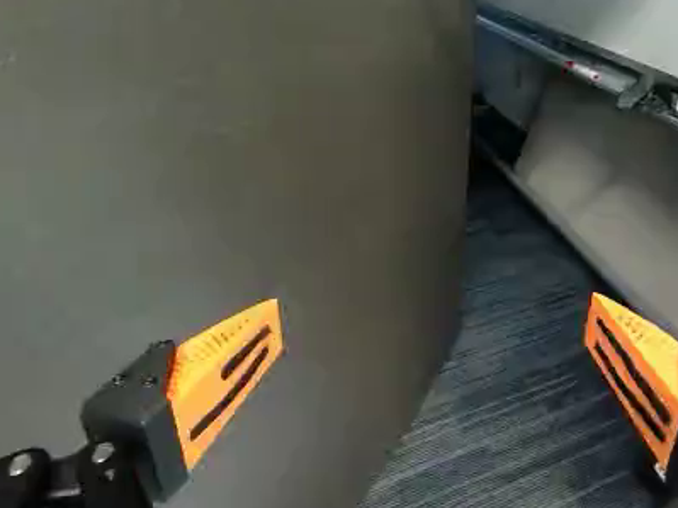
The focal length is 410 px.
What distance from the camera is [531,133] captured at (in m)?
1.59

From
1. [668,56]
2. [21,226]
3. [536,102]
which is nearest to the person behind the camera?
[21,226]

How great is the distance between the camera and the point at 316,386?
608 millimetres

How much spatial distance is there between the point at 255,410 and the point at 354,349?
0.661 ft

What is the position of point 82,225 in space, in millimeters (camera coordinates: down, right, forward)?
(-20, -158, 293)

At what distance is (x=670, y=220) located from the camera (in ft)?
3.15

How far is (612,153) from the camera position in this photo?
1126 millimetres

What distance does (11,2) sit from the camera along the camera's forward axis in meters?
0.22

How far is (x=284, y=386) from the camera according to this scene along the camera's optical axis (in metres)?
0.54

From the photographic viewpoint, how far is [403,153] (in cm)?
58.9

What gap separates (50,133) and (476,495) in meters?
1.01

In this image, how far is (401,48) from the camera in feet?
1.62

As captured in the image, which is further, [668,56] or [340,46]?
[668,56]

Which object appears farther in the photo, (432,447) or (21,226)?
(432,447)

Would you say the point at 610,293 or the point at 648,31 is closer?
the point at 648,31

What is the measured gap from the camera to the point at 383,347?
76.0 cm

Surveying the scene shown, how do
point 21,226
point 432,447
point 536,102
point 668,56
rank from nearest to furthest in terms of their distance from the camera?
point 21,226 → point 668,56 → point 432,447 → point 536,102

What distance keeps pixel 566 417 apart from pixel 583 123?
37.07 inches

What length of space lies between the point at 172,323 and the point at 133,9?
23.3 centimetres

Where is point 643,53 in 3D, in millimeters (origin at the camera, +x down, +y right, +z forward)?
(-472, 708, 794)

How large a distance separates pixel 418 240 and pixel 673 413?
0.64 metres

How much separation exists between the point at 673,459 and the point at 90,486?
0.508 ft

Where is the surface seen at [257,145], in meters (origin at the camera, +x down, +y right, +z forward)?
(-0.098, -0.071, 0.377)
